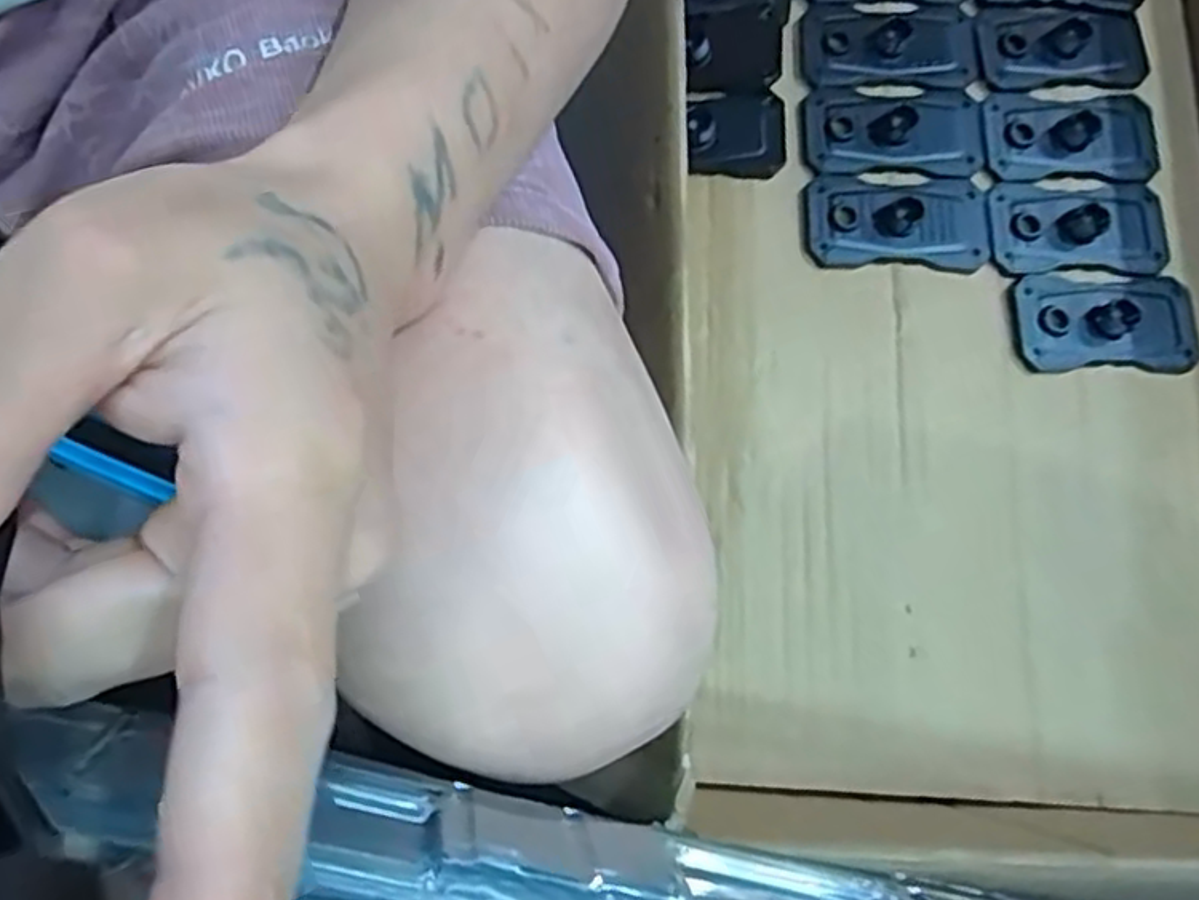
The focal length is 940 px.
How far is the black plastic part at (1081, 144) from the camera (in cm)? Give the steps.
Edges: (983, 136), (1156, 137)
True span ≈ 10.9 cm
Span in the image = √((1156 - 983)² + (137 - 136)²) = 173 px
Distance from the camera = focal length × true span / span in the image = 940 × 10.9 / 173 = 59.2 cm
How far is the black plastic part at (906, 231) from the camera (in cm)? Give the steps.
Edges: (802, 224), (988, 227)
True span ≈ 11.3 cm
Span in the image = √((988 - 802)² + (227 - 224)²) = 186 px
Distance from the camera = focal length × true span / span in the image = 940 × 11.3 / 186 = 57.1 cm
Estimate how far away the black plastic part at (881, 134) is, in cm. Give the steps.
Edges: (800, 134), (982, 135)
True span ≈ 11.4 cm
Span in the image = √((982 - 800)² + (135 - 134)²) = 182 px
Distance from the camera = focal length × true span / span in the image = 940 × 11.4 / 182 = 58.9 cm
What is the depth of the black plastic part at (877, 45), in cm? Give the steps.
Edges: (798, 49), (974, 49)
True span ≈ 11.3 cm
Span in the image = 974 - 798 = 176 px
Distance from the camera = focal length × true span / span in the image = 940 × 11.3 / 176 = 60.4 cm
